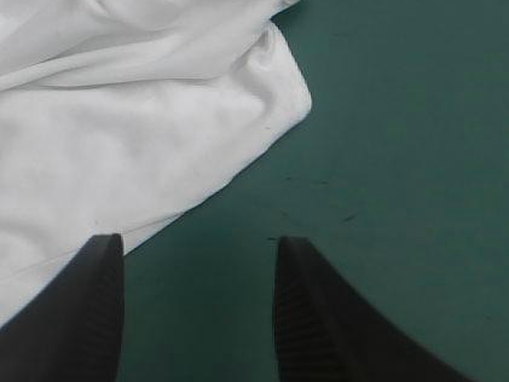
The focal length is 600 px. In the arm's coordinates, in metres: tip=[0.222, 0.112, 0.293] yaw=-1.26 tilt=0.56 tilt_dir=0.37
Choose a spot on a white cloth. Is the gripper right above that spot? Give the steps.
White cloth: at (57, 77)
Going straight down, the gripper lands at: (205, 255)
Offset right in the image ≈ -0.085 m
Offset up in the image ≈ 0.096 m
Image right, in the arm's axes = (cos(yaw), sin(yaw)) = (cos(-1.26), sin(-1.26)) = (0.306, -0.952)
Image up, in the arm's axes = (-sin(yaw), cos(yaw)) = (0.952, 0.306)
Move = offset right × image right + offset up × image up = -0.085 × (0.306, -0.952) + 0.096 × (0.952, 0.306) = (0.065, 0.110) m
New position = tip + move = (0.222, 0.112) + (0.065, 0.110) = (0.287, 0.222) m
Distance to move = √(0.065² + 0.110²) = 0.128 m
Lined up (within 0.02 m)? 0.128 ≥ 0.02, so no
